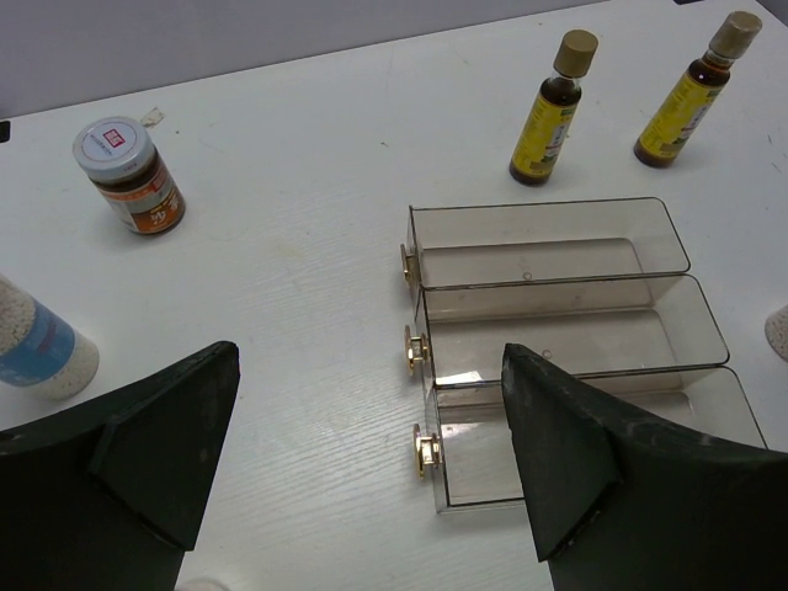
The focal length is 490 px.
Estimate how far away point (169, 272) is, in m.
0.453
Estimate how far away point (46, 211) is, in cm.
48.4
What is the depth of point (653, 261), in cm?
45.2
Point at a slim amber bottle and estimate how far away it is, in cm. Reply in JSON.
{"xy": [543, 136], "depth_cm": 45.1}
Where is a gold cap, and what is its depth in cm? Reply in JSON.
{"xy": [579, 46], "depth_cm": 38.0}
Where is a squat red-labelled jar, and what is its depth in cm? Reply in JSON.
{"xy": [118, 156], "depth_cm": 39.6}
